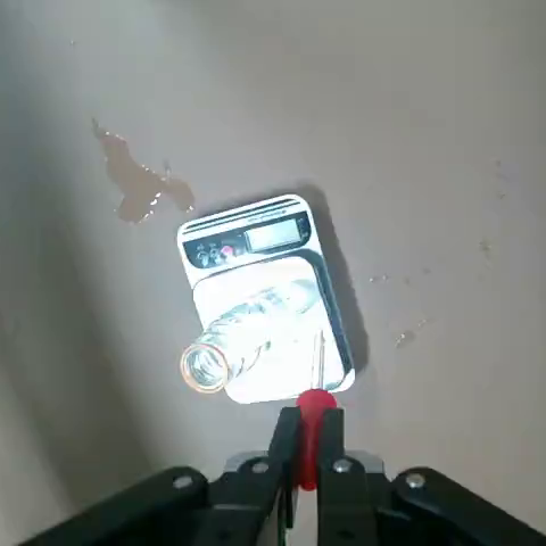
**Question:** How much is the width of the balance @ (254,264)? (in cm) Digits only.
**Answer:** 14

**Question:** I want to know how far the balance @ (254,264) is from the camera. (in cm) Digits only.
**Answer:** 43

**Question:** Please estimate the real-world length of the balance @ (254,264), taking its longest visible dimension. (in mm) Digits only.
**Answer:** 201

